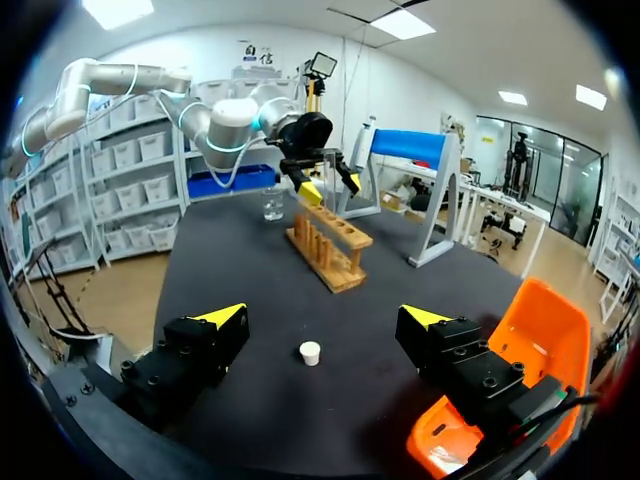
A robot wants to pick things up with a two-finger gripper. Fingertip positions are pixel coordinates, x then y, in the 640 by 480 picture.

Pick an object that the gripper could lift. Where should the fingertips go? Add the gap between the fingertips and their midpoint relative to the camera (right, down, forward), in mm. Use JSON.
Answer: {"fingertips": [[292, 356], [327, 357]], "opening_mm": 42, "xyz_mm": [-17, 145, 216]}

